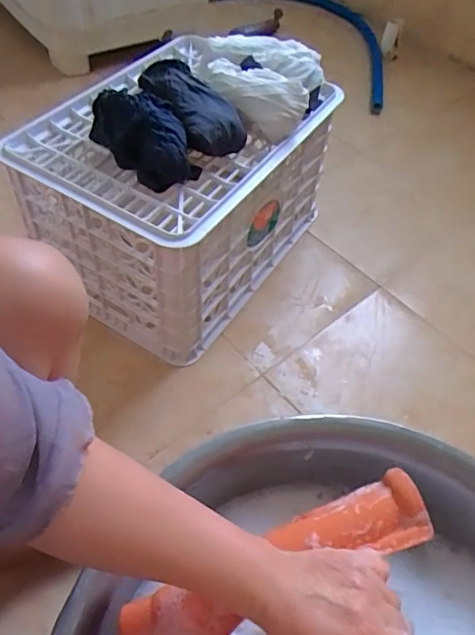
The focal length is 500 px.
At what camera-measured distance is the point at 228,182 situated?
0.674 meters

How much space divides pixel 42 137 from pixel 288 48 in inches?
15.78

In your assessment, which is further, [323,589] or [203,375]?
[203,375]

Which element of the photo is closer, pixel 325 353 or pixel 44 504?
pixel 44 504

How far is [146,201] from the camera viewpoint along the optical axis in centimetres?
65.1

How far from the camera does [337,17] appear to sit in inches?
60.94

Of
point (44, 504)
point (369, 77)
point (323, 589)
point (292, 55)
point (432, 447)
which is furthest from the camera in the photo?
point (369, 77)

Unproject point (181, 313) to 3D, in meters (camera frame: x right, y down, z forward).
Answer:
(-0.080, -0.005, 0.706)

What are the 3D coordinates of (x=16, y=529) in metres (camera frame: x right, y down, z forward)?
(-0.138, 0.132, 0.307)

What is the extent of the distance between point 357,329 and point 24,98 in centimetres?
94.4

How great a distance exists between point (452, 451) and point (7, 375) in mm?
472

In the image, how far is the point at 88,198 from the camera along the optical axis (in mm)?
621

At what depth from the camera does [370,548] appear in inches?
14.94

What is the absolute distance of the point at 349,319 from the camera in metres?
0.871

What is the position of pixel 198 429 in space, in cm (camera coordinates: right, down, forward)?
(-5.9, 17.1, 75.5)

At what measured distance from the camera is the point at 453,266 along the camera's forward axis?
1039 millimetres

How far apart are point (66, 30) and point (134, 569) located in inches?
51.39

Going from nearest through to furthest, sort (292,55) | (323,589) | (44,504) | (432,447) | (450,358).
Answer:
(44,504) → (323,589) → (432,447) → (292,55) → (450,358)

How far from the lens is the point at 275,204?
0.813 m

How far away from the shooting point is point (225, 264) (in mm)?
749

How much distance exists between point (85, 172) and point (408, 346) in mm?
583

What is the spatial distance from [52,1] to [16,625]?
50.65 inches

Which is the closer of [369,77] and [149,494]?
[149,494]
